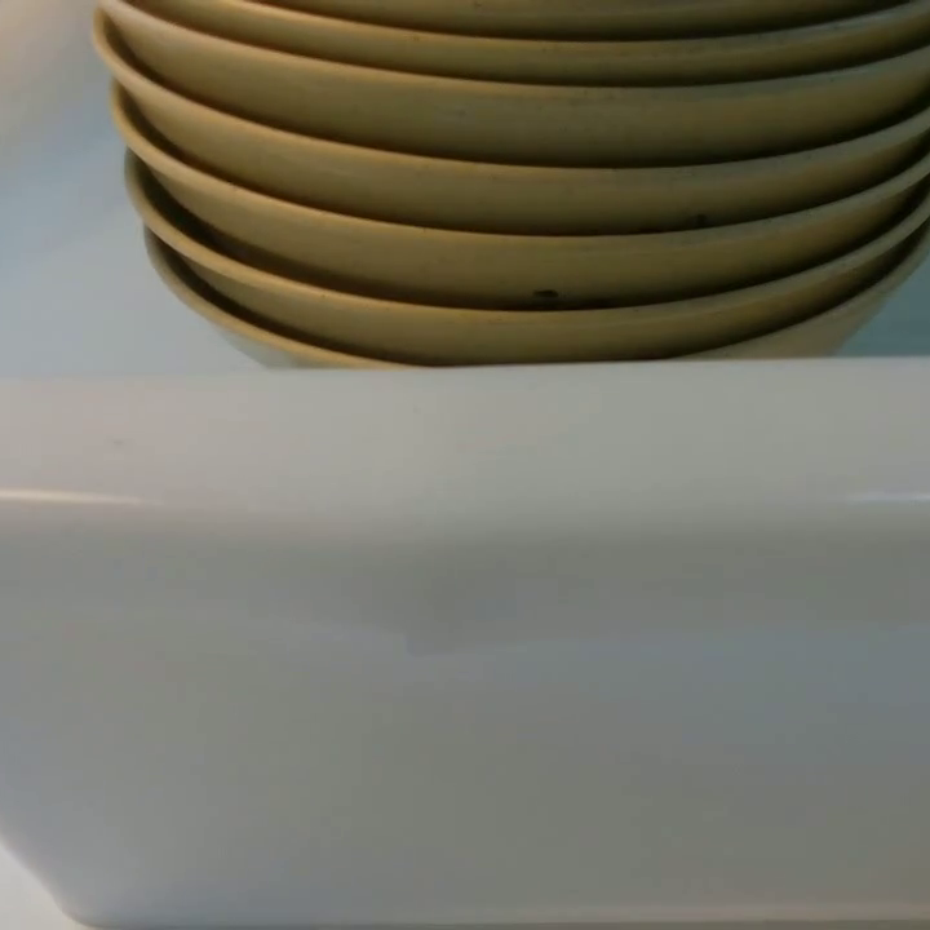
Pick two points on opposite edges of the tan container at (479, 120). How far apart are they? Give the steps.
Actual span ≈ 16.1 cm
Edge pixels: (158, 78), (923, 98)
Apparent span = sqrt((923 - 158)^2 + (98 - 78)^2) = 765 px
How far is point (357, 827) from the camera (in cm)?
19.6
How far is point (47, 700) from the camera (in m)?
0.17
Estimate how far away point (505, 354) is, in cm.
24.7
